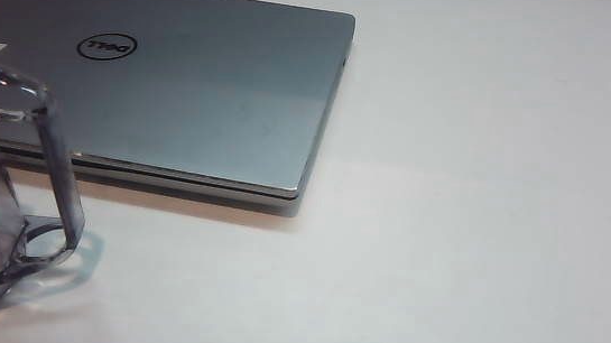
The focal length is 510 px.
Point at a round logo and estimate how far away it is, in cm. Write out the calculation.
Location: (101, 46)
Endpoints: (77, 47), (136, 47)
Apparent size = 136 - 77 = 59 px
Real size ≈ 3.9 cm
Distance = focal length × real size / apparent size = 510 × 3.9 / 59 = 33.7 cm
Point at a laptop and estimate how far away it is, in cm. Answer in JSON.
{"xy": [191, 92], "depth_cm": 32.3}
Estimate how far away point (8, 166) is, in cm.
29.1
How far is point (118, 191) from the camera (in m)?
0.282
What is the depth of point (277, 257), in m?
0.253
